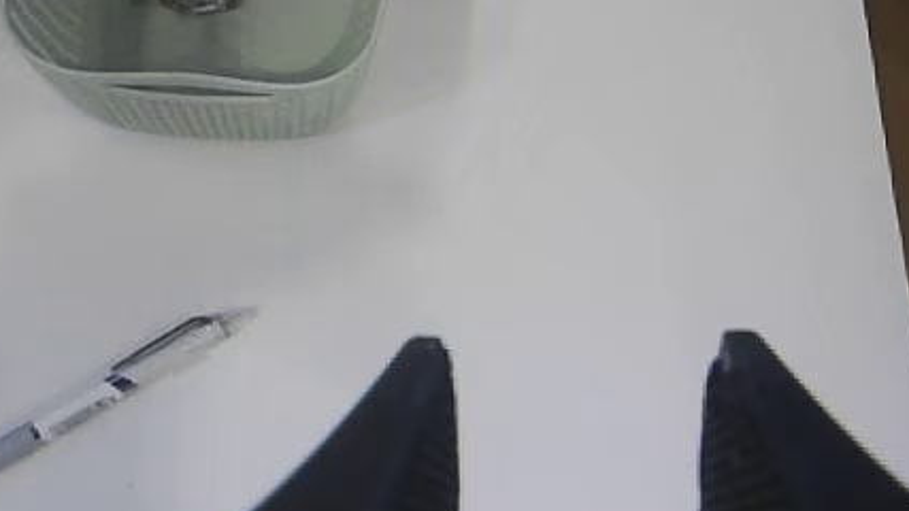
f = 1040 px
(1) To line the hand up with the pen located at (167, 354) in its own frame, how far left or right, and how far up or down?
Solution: left by 17.5 centimetres and down by 20.2 centimetres
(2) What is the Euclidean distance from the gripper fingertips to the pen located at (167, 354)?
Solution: 39.3 centimetres
